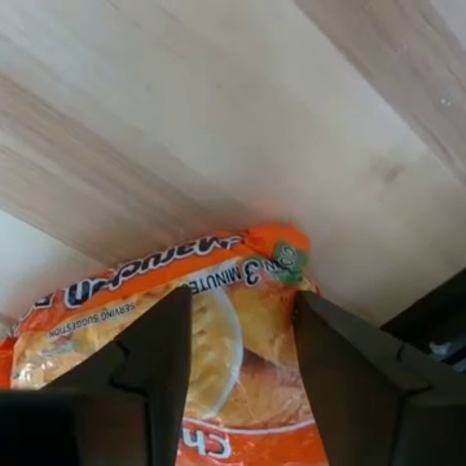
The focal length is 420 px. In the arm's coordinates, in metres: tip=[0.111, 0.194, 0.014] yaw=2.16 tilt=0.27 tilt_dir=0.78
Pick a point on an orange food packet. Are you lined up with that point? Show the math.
Orange food packet: pixel (247, 418)
Spot straight below the gripper: (247, 308)
Error right in the image ≈ 0.000 m
Error up in the image ≈ -0.027 m
Image right, in the arm's axes = (cos(yaw), sin(yaw)) = (cos(2.16), sin(2.16)) = (-0.556, 0.831)
Image up, in the arm's axes = (-sin(yaw), cos(yaw)) = (-0.831, -0.556)
Move = error right × image right + error up × image up = 0.000 × (-0.556, 0.831) + (-0.027) × (-0.831, -0.556) = (0.022, 0.015) m
Goal = tip + move = (0.111, 0.194) + (0.022, 0.015) = (0.133, 0.209) m
Length of the move = √(0.022² + 0.015²) = 0.027 m
Lined up (within 0.02 m)? 0.027 ≥ 0.02, so no
